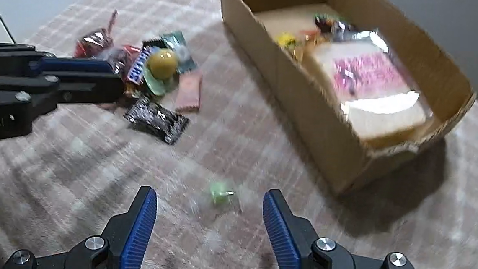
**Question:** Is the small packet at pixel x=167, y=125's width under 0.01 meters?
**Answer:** no

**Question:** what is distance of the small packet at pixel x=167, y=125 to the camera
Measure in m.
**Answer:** 0.213 meters

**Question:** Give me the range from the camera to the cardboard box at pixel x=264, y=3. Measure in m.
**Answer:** 0.300 meters

